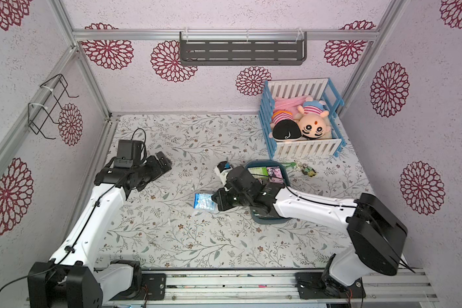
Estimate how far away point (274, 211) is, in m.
0.609
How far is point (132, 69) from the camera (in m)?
1.089
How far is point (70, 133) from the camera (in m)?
0.981
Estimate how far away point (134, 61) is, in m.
1.061
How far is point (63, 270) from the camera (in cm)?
41.4
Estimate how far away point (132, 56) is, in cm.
104.0
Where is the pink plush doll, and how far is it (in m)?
(284, 128), 1.030 m
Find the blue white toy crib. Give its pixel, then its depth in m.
(273, 88), 1.098 m
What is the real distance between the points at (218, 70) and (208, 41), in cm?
17.2
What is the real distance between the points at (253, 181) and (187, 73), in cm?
64.8
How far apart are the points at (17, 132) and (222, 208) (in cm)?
61.6
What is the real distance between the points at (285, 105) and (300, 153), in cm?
23.9
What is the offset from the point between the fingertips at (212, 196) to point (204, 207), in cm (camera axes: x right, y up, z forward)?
-2.8, -3.5, -0.6
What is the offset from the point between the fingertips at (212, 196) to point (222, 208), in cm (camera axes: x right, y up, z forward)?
3.0, -0.9, -10.9
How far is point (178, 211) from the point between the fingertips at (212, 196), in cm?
16.4
